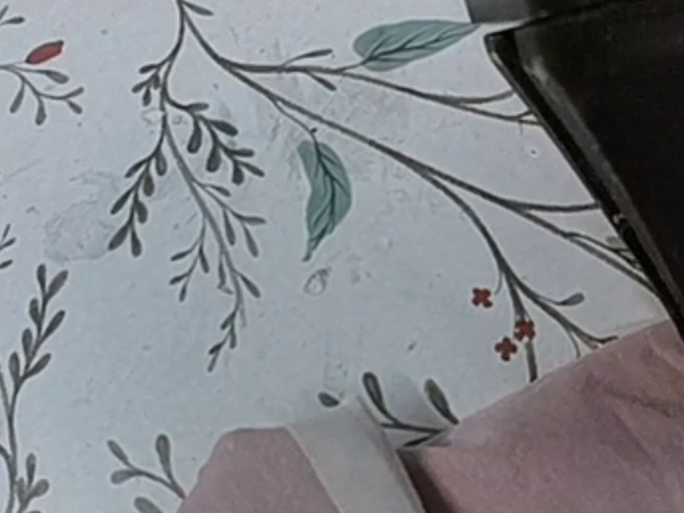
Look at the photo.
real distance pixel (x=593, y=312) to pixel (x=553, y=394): 0.8 inches
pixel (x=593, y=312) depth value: 4.7 inches
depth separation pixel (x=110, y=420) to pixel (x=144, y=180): 0.9 inches
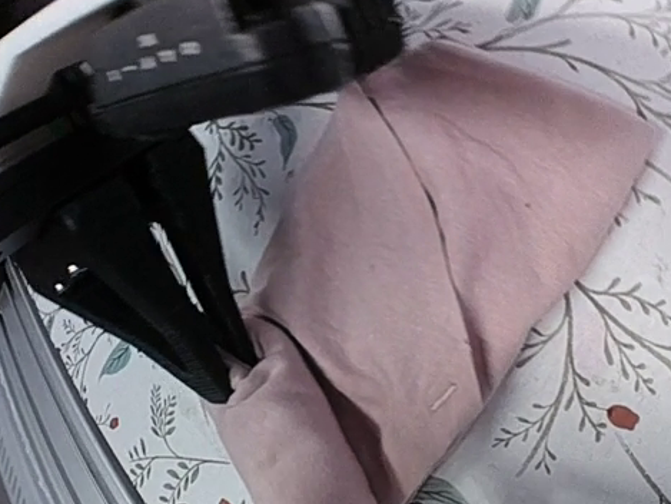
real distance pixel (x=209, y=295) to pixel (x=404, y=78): 3.4 inches
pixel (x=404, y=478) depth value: 4.6 inches
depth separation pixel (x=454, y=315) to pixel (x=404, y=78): 0.8 inches
